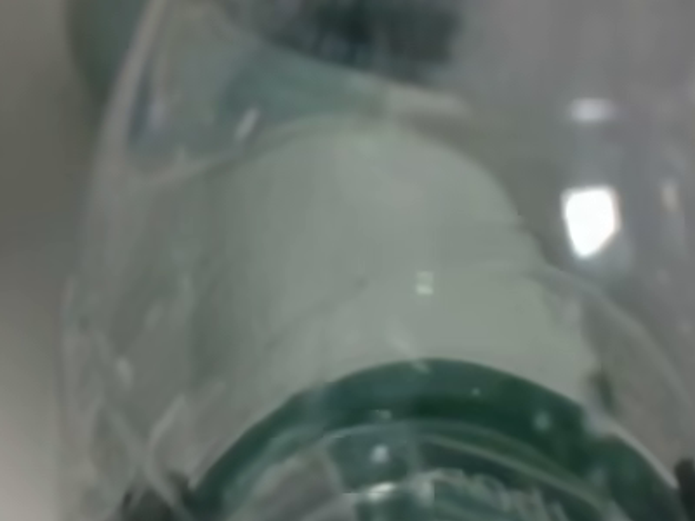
In this image, the depth of point column 14, row 56 is roughly 28 centimeters.
The estimated depth of point column 11, row 186 from the camera is 27 centimeters.
In camera coordinates, point column 6, row 275 has a depth of 26 centimeters.
In the real scene, point column 37, row 87 and point column 11, row 186 are separated by 3 centimeters, point to point.
From the viewpoint of this photo, point column 23, row 271 is 27 centimeters away.
Point column 39, row 485 appears at a camera distance of 25 centimeters.
